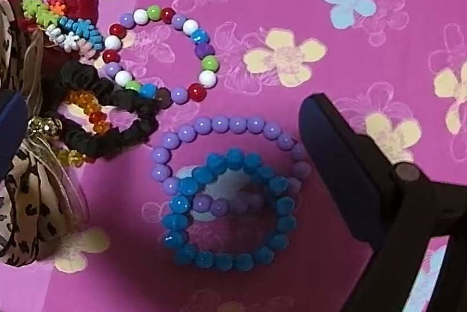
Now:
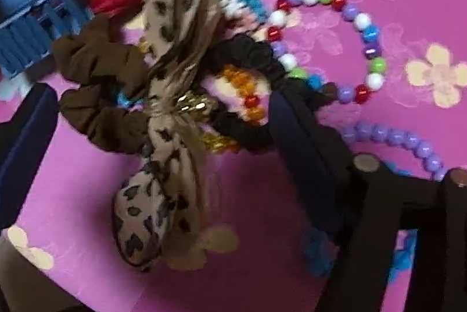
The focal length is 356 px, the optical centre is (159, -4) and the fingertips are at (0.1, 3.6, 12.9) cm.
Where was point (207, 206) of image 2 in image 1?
[73, 212]
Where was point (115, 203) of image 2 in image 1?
out of view
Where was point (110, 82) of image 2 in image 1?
out of view
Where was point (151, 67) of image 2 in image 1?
out of view
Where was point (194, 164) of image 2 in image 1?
[52, 176]
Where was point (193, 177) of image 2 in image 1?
[52, 187]
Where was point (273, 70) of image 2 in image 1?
[98, 87]
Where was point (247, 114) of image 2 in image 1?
[93, 129]
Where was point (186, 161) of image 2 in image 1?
[43, 174]
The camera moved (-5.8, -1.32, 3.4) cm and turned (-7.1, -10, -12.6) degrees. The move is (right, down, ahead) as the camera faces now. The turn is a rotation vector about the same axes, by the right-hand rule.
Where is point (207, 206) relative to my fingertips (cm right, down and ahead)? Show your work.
In image 1: (73, 212)
Lens distortion: too large to triangulate
Depth by eye ~ 13.9 cm
Right of the camera ~ 2.2 cm
Down from the camera ~ 9.4 cm
From the fingertips = (right, down, depth) - fingertips = (2.2, 9.4, 13.9) - (0.1, 3.6, 12.9) = (2.1, 5.8, 1.0) cm
Between the fingers? no
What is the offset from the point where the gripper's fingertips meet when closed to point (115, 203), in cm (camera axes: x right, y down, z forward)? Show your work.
In image 1: out of view, so can't triangulate
Depth by eye ~ 11.8 cm
Right of the camera ~ -1.7 cm
Down from the camera ~ 7.8 cm
From the fingertips = (right, down, depth) - fingertips = (-1.7, 7.8, 11.8) - (0.1, 3.6, 12.9) = (-1.8, 4.2, -1.1) cm
Between the fingers? no
